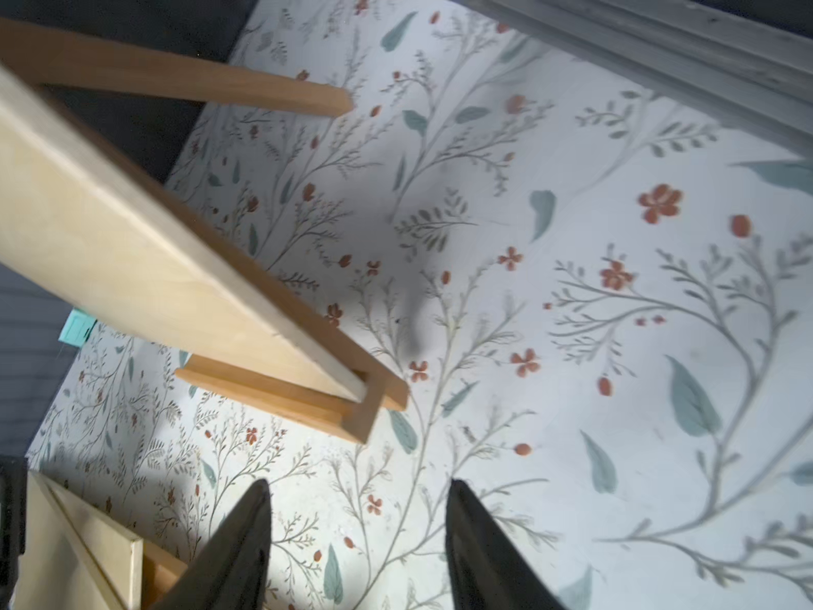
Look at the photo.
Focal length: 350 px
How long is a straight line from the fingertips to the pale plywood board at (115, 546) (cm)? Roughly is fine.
approx 32 centimetres
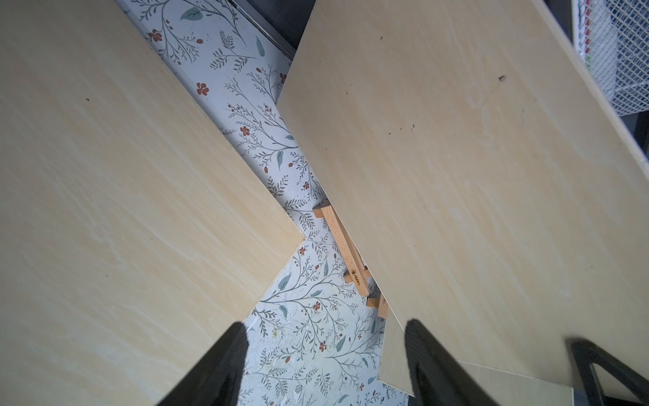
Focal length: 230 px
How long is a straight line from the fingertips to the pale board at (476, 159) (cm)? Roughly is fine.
approx 17 centimetres
